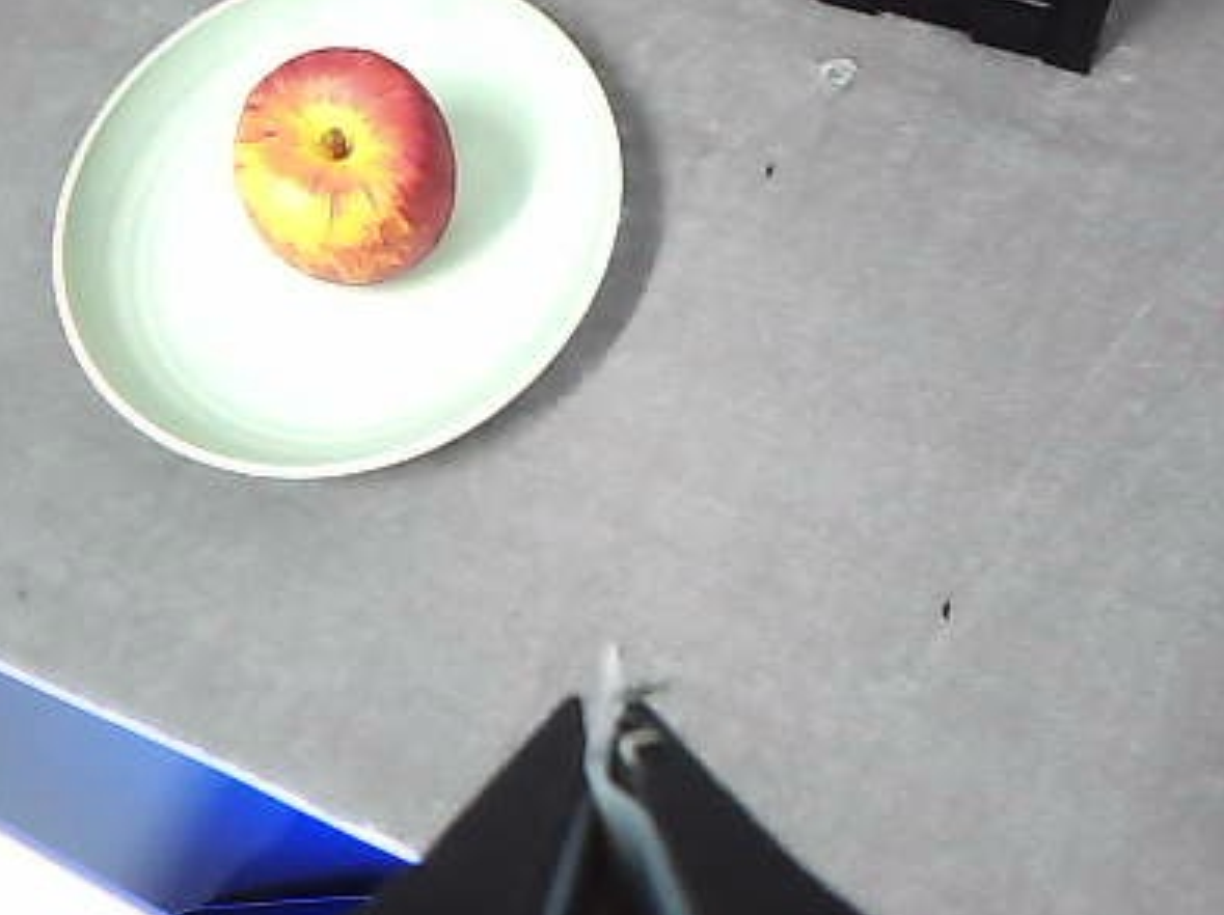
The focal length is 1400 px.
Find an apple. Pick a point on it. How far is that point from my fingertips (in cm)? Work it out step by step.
Where the fingertips would meet: at (605, 733), depth ≈ 13.4 cm
Apple: at (341, 166), depth ≈ 43.6 cm
Forward = object depth - fingertip depth = 43.6 - 13.4 = 30.2 cm
Right of the fingertips ≈ -8.2 cm
Down from the fingertips ≈ -11.8 cm
Total distance = √(forward² + right² + down²) = √(30.2² + (-8.2)² + (-11.8)²) = 33.4 cm
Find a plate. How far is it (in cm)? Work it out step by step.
Location: (213, 343)
Edge pixels: (61, 314), (619, 128)
Apparent span = √((619 - 61)² + (314 - 128)²) = 588 px
Actual span ≈ 19.9 cm
Distance from the camera = focal length × actual span / apparent span = 1400 × 19.9 / 588 = 47.4 cm
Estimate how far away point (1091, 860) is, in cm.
39.3
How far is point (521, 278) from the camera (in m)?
0.478
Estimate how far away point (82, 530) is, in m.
0.473
